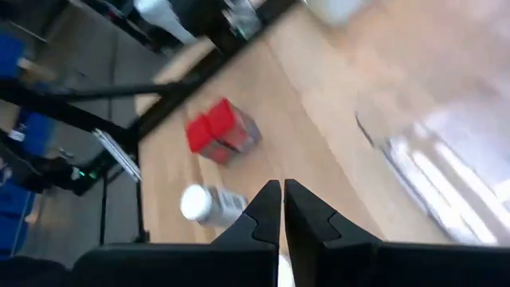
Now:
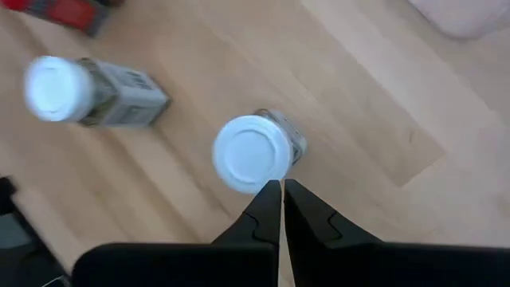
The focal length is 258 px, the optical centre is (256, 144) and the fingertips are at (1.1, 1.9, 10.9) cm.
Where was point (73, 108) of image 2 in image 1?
[199, 216]
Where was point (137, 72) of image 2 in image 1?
[238, 196]
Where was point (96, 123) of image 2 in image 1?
[206, 224]
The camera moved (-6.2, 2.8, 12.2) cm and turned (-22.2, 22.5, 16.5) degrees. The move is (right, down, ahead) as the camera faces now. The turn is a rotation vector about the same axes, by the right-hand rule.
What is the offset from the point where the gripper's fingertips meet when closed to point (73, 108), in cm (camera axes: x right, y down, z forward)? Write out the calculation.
Match in image 1: (199, 216)
Lens distortion: small
Corrected for the turn = (199, 216) rotated by (22.2, -22.5, -16.5) degrees = (95, 148)
Parallax in y = 148 - 108 = 40 px
Pixels from centre = 148 - 144 = 4 px
Depth = (focal length * move down - pixels from centre * move ahead) / parallax = (258 * 2.8 - 4 * 12.2) / 40 = (722.4 - 48.8) / 40 = 673.6 / 40 = 16.8 cm
Right of the camera ~ -12.1 cm
Down from the camera ~ -2.4 cm
From the fingertips = (right, down, depth) - fingertips = (-12.1, -2.4, 16.8) - (1.1, 1.9, 10.9) = (-13.2, -4.3, 5.9) cm
Between the fingers? no
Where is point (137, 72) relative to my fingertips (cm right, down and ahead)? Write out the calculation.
Match in image 1: (238, 196)
Lens distortion: small
Corrected for the turn = (238, 196) rotated by (22.2, -22.5, -16.5) degrees = (131, 114)
Parallax in y = 114 - 72 = 42 px
Pixels from centre = 114 - 144 = -30 px
Depth = (focal length * move down - pixels from centre * move ahead) / parallax = (258 * 2.8 - (-30) * 12.2) / 42 = (722.4 - (-366)) / 42 = 1088.4 / 42 = 25.9 cm
Right of the camera = (x - centre x) * depth / focal length = (137 - 256) * 25.9 / 258 = -11.9 cm
Down from the camera = (y - centre y) * depth / focal length = (72 - 144) * 25.9 / 258 = -7.2 cm
From the fingertips = (right, down, depth) - fingertips = (-11.9, -7.2, 25.9) - (1.1, 1.9, 10.9) = (-13.0, -9.1, 15.0) cm
Between the fingers? no
